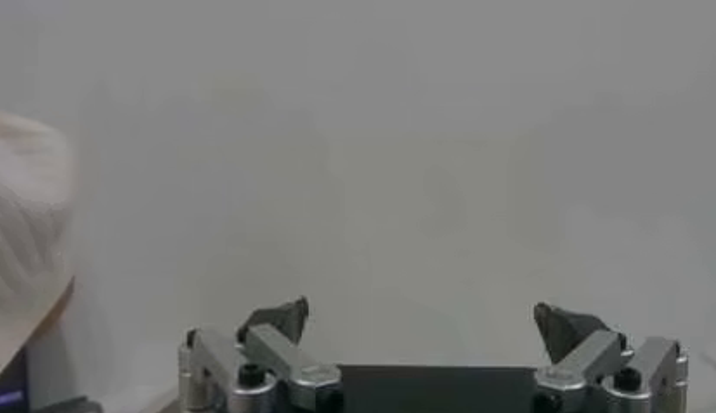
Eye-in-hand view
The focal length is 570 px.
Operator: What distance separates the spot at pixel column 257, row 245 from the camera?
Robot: The depth is 76.0 cm.
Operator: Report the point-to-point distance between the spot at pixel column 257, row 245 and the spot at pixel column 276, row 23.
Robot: Around 28.7 cm.
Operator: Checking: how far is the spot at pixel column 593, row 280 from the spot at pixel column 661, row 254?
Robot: ~8.3 cm
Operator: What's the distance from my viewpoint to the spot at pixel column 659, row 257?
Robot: Maybe 64.8 cm.
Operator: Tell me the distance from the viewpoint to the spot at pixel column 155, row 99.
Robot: 77.4 cm.
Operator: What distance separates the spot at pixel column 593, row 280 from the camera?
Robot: Looks like 66.7 cm.
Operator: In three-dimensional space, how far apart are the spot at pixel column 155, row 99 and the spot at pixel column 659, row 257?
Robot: Just about 66.8 cm.
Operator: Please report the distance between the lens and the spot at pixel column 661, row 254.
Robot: I'd say 64.7 cm.
